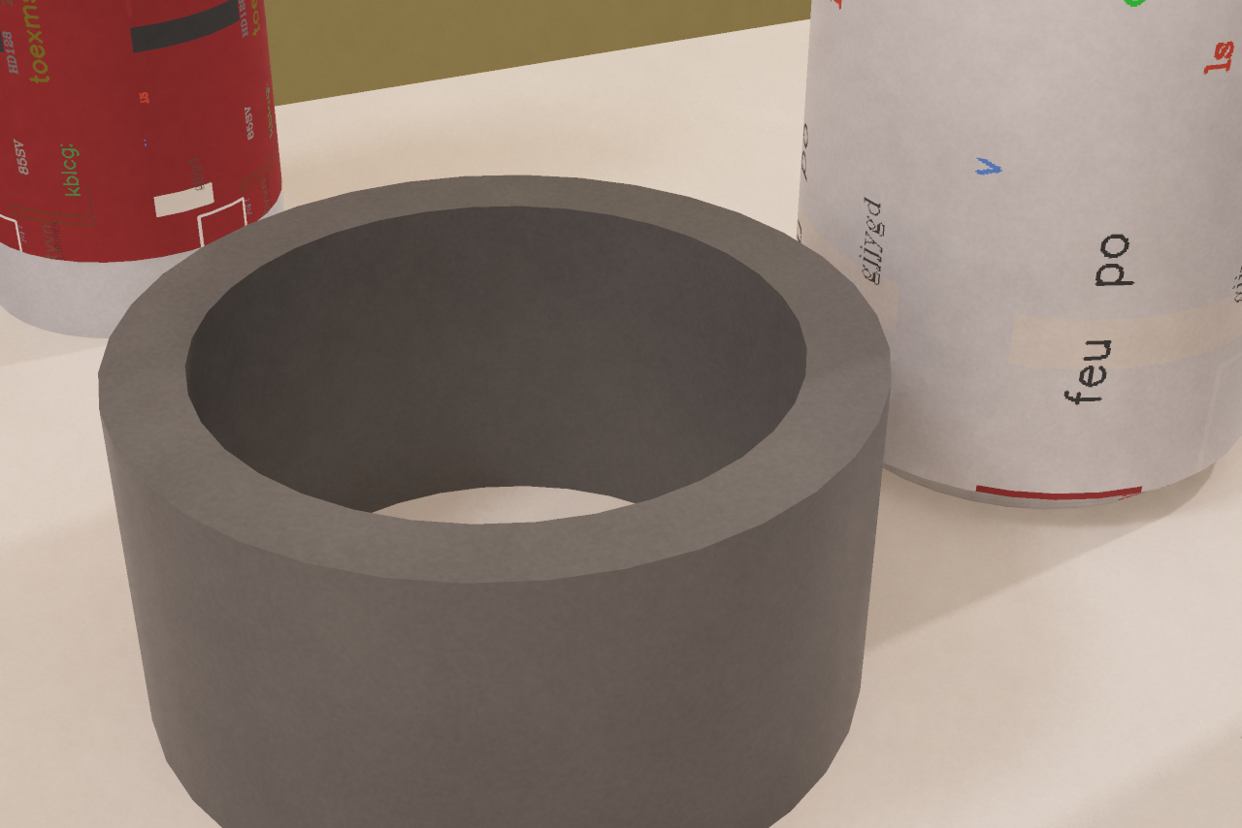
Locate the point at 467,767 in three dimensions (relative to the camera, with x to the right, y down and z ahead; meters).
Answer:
(-0.017, 0.039, 0.203)

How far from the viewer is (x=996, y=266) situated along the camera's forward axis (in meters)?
0.26

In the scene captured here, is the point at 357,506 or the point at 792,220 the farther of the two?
the point at 792,220

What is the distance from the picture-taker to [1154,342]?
262 mm

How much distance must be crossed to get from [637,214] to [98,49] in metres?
0.10

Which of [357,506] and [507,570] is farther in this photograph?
[357,506]

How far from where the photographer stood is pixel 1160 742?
0.24 meters

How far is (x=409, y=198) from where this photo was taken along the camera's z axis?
0.864 ft

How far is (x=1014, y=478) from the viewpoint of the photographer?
10.77 inches

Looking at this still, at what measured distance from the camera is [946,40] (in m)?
0.24

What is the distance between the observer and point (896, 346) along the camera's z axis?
10.70 inches

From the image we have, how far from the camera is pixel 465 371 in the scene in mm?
275

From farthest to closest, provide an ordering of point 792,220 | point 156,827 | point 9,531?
point 792,220 > point 9,531 > point 156,827

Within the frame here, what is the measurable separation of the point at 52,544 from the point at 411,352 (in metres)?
0.06

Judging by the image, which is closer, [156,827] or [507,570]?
[507,570]

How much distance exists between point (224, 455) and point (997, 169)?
0.11m

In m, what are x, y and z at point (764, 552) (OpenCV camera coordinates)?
(0.015, 0.015, 0.200)

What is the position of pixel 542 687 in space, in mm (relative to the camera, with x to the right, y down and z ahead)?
(-8, 29, 197)

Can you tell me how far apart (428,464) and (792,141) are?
14.8cm

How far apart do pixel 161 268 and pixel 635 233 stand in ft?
0.33

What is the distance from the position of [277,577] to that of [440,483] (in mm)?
91

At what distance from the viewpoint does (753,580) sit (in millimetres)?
202

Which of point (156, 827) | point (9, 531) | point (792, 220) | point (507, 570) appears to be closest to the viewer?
point (507, 570)
